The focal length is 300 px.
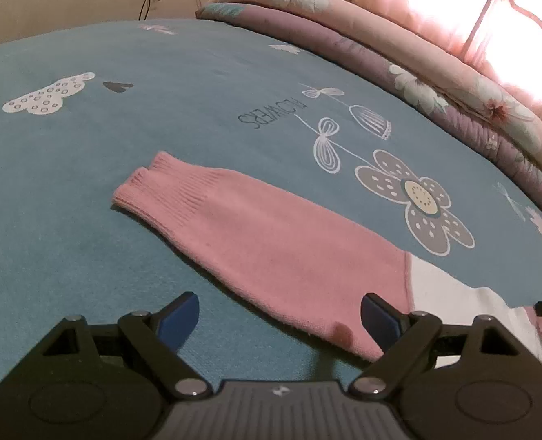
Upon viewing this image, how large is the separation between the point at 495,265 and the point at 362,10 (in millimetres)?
772

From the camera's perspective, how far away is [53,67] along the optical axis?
0.30 metres

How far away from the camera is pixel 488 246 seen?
12.59 inches

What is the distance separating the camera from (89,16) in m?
0.82

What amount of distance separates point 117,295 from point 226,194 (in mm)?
107

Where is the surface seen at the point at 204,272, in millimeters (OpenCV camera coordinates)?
(-39, 31, 174)

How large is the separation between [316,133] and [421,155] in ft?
0.70

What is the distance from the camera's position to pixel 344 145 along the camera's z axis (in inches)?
14.23

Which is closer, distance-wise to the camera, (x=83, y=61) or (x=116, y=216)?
(x=116, y=216)

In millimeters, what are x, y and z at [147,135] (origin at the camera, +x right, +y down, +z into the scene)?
(-111, -75, 251)

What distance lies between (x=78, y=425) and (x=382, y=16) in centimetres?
241.6

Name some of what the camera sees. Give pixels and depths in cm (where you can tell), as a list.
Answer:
- rolled floral quilt (426, 69): 65.6 cm
- blue sheet (79, 146): 21.4 cm
- ribbed cuff (161, 191): 19.9 cm
- white band (442, 288)

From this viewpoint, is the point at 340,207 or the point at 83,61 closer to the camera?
the point at 340,207

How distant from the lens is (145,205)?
0.18m

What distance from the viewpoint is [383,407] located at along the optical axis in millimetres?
50

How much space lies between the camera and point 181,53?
44.3cm

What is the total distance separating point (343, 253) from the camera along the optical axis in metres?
0.21

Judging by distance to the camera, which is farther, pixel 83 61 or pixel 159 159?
pixel 83 61
